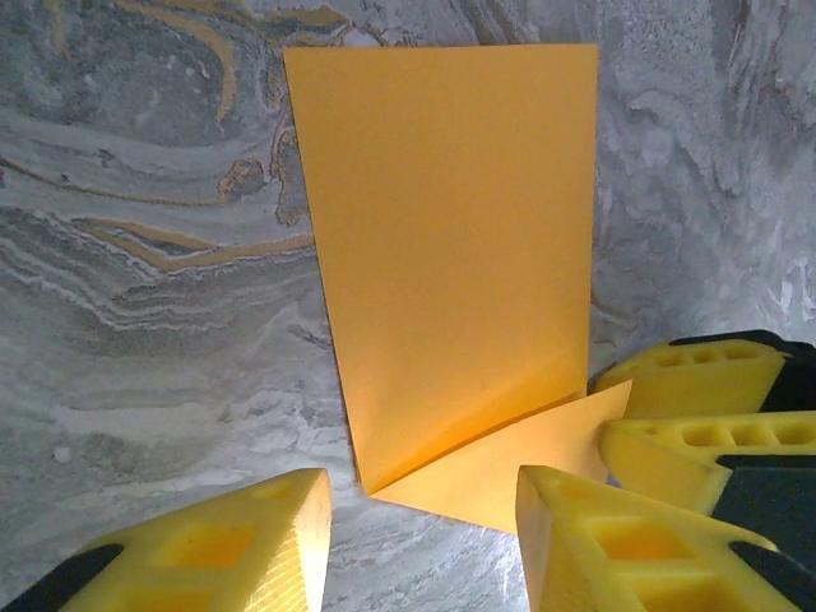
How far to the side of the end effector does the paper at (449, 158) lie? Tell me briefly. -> I'd say 0.3 in to the right.
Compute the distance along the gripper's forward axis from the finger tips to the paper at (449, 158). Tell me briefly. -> 2.3 in or so.
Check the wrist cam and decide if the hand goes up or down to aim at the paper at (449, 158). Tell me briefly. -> The gripper should go up.
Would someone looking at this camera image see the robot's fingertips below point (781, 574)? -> No.
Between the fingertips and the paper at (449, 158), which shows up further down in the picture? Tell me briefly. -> In the picture, the fingertips appear further down.
